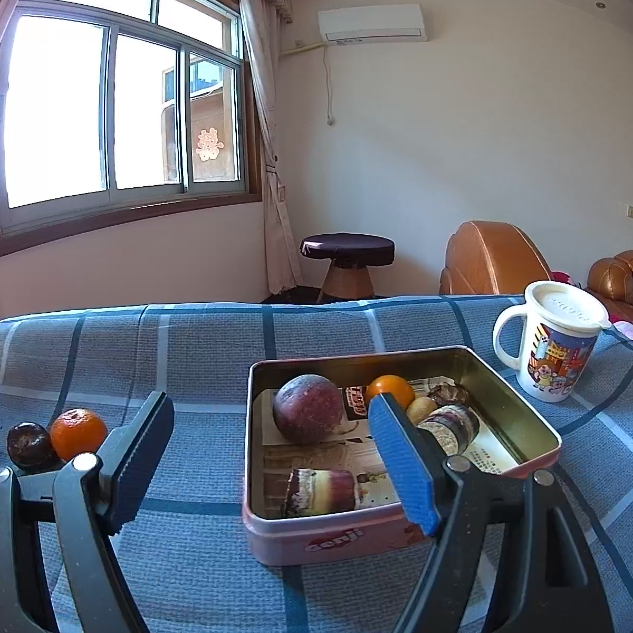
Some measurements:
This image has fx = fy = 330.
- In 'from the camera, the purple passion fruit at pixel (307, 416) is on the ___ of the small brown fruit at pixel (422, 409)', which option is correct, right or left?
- left
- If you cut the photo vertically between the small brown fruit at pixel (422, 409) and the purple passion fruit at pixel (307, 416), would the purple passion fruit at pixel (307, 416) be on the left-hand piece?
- yes
